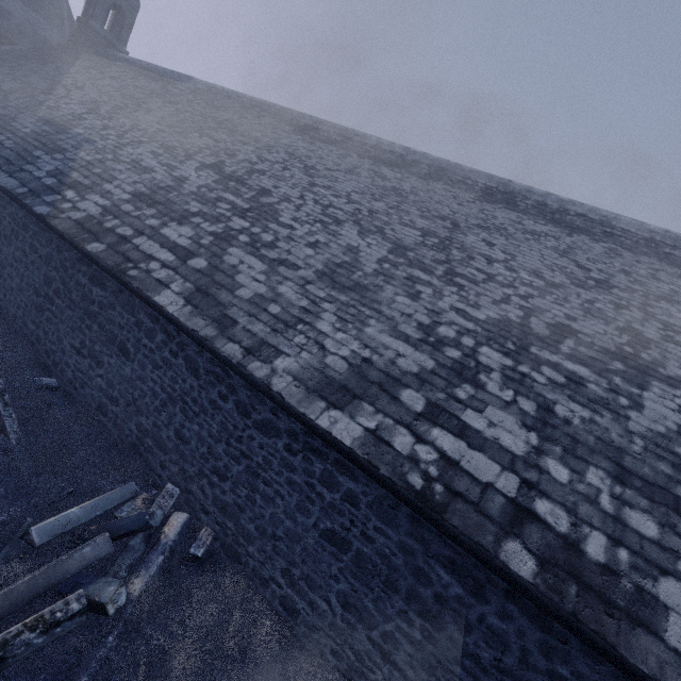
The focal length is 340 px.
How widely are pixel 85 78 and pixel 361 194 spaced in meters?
13.4

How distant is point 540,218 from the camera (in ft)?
28.3

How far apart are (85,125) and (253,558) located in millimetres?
12749

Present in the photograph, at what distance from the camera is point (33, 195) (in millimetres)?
7371

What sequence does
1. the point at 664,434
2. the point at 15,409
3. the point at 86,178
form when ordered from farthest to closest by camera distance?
1. the point at 86,178
2. the point at 15,409
3. the point at 664,434

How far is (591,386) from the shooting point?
4844mm

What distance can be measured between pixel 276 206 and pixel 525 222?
19.9ft

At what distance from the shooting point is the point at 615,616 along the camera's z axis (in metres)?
3.08

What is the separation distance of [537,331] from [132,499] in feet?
22.1

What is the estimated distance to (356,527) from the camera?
4.12 m

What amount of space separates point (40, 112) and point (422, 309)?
44.9ft

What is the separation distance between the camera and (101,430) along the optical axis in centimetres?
605

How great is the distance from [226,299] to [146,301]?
4.21ft

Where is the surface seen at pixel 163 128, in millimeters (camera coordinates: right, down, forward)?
(-5484, -6570, 10539)

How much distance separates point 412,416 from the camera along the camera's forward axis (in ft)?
14.2

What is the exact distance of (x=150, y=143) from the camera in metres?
9.64

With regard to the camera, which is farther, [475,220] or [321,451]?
[475,220]

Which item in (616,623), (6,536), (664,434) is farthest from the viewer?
(664,434)

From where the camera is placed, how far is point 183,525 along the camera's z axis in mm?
4703

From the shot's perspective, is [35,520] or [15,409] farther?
[15,409]

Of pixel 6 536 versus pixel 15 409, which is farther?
pixel 15 409

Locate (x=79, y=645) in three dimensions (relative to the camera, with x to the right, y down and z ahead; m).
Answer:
(-2.53, 2.96, 3.30)

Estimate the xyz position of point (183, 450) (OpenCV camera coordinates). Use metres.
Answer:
(-2.45, 1.72, 5.31)
